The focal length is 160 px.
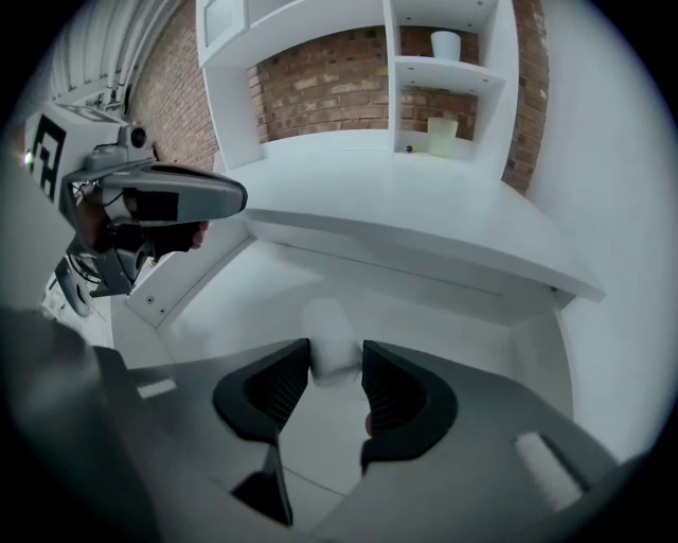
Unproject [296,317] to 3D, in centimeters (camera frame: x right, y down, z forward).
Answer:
(-5.5, 6.9, 19.9)

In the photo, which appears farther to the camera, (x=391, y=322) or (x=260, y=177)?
(x=260, y=177)

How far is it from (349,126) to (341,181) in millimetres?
622

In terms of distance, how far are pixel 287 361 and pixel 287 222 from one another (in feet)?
0.387

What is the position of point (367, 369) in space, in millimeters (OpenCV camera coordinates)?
(18, 67, 91)

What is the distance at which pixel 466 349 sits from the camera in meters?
0.143

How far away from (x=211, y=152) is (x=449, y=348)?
5.507 feet

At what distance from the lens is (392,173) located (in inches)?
9.18

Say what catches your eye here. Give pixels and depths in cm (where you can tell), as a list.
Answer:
- small white cylinder (331, 337): 10.2 cm
- pale beaker (442, 137)
- cup (446, 44)
- open white desk drawer (238, 301): 22.3 cm

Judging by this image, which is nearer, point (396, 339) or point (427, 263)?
point (396, 339)

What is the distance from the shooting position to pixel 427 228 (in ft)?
0.337

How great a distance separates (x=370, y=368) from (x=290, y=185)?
23.8 centimetres

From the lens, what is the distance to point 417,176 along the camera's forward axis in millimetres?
219

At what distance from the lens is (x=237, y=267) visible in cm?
28.2

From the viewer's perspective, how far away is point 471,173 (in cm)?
26.3

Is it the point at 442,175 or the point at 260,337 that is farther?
the point at 442,175

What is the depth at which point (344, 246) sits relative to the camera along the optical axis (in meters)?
0.255

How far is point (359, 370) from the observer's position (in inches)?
3.79
